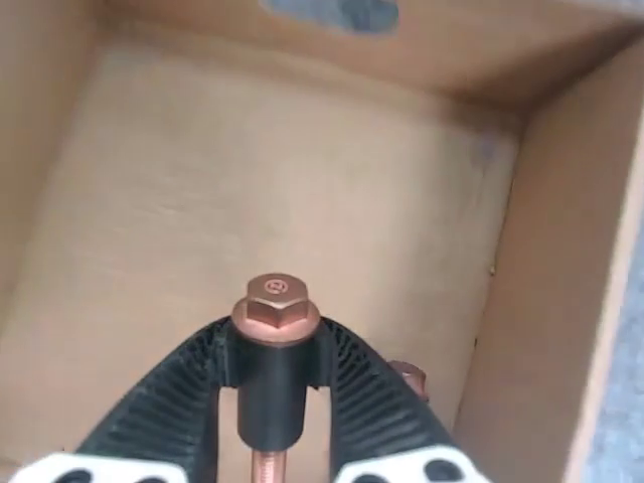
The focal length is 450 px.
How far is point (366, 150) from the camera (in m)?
0.178
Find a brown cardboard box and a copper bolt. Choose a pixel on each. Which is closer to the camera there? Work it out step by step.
Brown cardboard box: at (441, 170), depth ≈ 17.6 cm
Copper bolt: at (276, 314), depth ≈ 10.6 cm
Comparison: 10.6 < 17.6
Answer: copper bolt
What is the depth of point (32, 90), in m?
0.159
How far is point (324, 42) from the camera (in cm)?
16.7
